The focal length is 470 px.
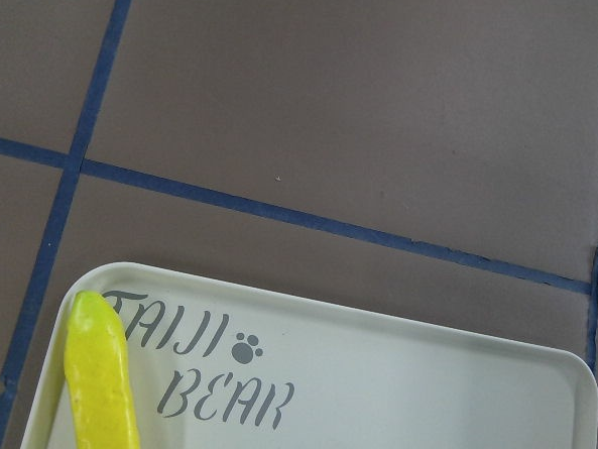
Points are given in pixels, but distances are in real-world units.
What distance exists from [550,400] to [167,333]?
0.284 metres

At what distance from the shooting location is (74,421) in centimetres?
24.3

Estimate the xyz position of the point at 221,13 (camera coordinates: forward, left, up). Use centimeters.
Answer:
(33.8, 5.5, 15.0)

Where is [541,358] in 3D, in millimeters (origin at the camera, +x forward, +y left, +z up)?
(349, -183, -101)

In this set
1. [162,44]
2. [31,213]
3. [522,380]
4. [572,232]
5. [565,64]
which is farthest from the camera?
[565,64]

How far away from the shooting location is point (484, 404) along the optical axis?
13.14 inches

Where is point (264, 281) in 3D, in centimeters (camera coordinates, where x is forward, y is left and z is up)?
(31.2, 2.3, -3.8)

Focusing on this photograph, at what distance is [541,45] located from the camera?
0.407 metres

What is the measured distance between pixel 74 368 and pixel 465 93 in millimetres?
338

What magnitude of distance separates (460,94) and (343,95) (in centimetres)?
10.1

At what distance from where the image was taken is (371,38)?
1.200 ft

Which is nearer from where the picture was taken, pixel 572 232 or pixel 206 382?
pixel 206 382

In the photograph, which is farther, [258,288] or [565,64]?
[565,64]

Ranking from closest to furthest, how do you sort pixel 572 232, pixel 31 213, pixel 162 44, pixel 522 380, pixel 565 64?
pixel 31 213
pixel 162 44
pixel 522 380
pixel 572 232
pixel 565 64

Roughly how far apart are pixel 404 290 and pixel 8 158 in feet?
0.889

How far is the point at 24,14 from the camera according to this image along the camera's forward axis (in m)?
0.304

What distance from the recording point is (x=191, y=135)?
1.040ft

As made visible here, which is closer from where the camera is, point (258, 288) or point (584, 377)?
point (258, 288)

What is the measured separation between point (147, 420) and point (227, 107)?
0.680 ft

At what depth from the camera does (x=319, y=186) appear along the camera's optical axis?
13.13 inches

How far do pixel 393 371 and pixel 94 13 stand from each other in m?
0.315

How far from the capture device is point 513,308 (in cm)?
35.5

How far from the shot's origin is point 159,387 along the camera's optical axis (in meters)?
0.283
